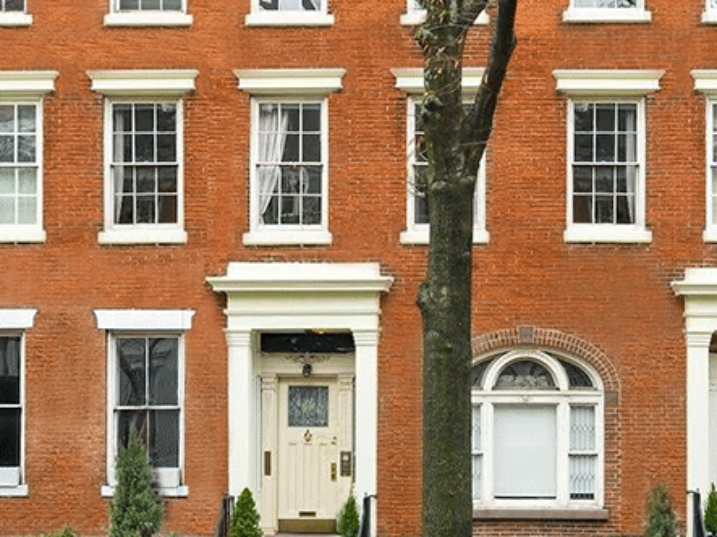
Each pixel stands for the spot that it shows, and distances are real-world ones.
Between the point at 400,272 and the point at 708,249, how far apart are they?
13.6ft

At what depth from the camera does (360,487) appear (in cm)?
2250

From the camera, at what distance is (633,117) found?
2261cm

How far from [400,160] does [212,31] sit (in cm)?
310

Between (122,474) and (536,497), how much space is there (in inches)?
229

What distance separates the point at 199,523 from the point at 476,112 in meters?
8.89

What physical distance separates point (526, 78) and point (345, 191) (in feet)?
9.50

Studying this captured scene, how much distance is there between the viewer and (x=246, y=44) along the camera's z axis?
74.5 feet

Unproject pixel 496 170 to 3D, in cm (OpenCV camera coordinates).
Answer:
(186, -133, 2259)

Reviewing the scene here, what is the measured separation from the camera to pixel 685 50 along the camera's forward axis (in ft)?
73.2

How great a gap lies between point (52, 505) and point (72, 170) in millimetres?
4485

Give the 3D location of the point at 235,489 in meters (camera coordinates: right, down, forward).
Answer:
(-1.61, 2.90, 22.42)

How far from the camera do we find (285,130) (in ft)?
74.9

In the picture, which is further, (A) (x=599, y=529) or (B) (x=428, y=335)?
(A) (x=599, y=529)

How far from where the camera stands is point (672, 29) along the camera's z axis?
2233 cm

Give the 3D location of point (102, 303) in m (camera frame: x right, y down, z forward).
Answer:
(-3.43, 0.46, 22.88)

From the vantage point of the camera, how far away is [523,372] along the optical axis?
22761 millimetres

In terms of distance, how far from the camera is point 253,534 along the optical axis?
22.0 meters

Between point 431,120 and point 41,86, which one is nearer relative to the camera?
point 431,120

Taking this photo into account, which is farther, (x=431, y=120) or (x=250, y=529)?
(x=250, y=529)

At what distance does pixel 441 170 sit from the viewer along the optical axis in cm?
1597
